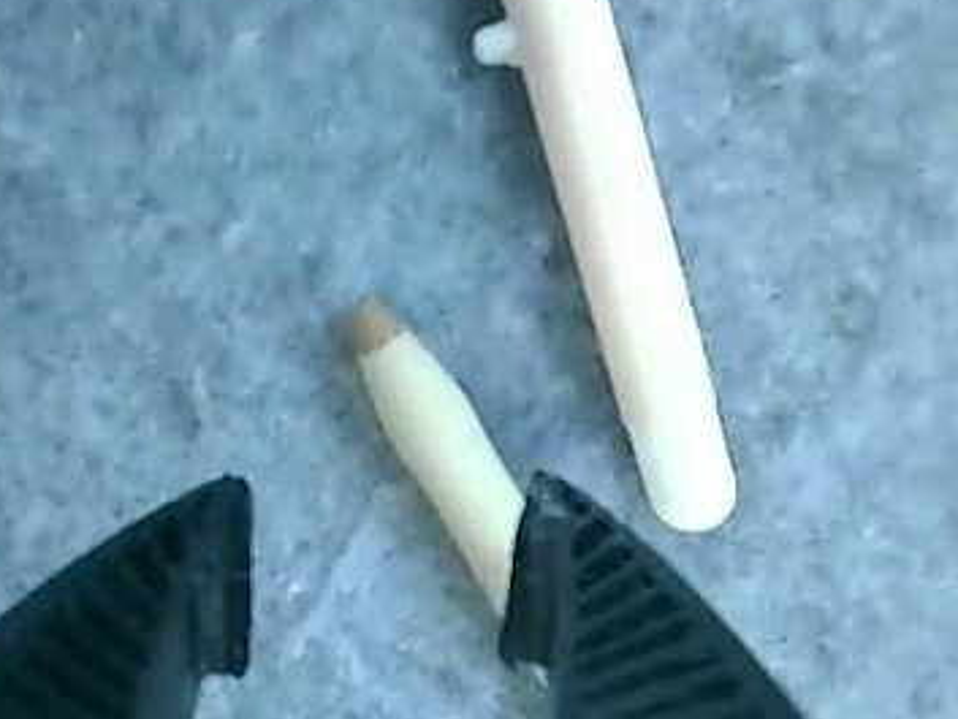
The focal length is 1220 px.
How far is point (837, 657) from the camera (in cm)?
16.9
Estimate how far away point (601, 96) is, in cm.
14.8
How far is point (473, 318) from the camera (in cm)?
16.0
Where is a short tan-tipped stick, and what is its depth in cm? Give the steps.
Position in the image: (432, 435)
Opposite edges: (410, 471), (481, 427)
Span in pixels = sqrt((481 - 410)^2 + (471 - 427)^2) = 84 px
Physical span: about 1.1 cm
Depth = focal length * physical span / span in pixels = 1220 * 1.1 / 84 = 16.0 cm
